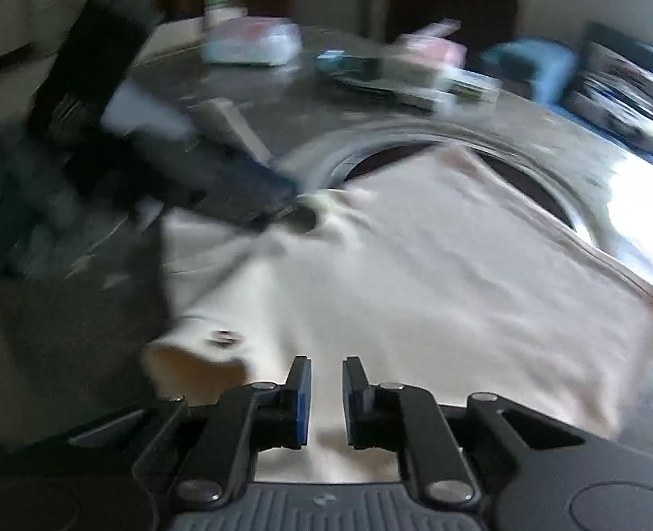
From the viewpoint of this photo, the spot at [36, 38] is 2.986 m away.
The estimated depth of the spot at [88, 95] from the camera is 0.173 m.
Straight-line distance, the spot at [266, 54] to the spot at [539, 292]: 0.503 m.
